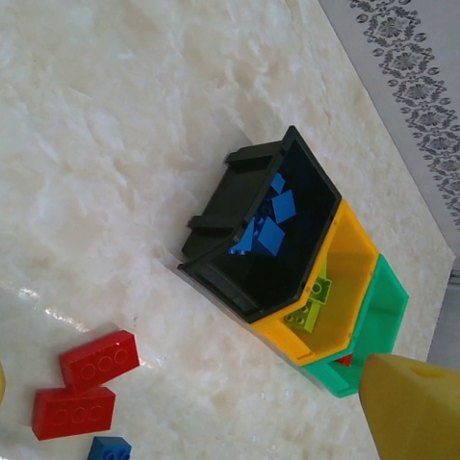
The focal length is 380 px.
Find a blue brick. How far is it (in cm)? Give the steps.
Position in the image: (284, 205)
Endpoints: (281, 193), (286, 220)
Apparent size = sqrt((286 - 281)^2 + (220 - 193)^2) = 27 px
Real size: about 3.2 cm
Distance from the camera = focal length * real size / apparent size = 380 * 3.2 / 27 = 45.0 cm
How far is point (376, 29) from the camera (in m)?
0.530
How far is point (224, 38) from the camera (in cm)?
42.9
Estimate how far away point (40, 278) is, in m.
0.314
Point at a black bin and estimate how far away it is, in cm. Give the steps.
Position in the image: (256, 284)
Endpoints: (221, 299), (309, 149)
Apparent size = sqrt((309 - 221)^2 + (299 - 149)^2) = 174 px
Real size: about 18.2 cm
Distance from the camera = focal length * real size / apparent size = 380 * 18.2 / 174 = 39.7 cm
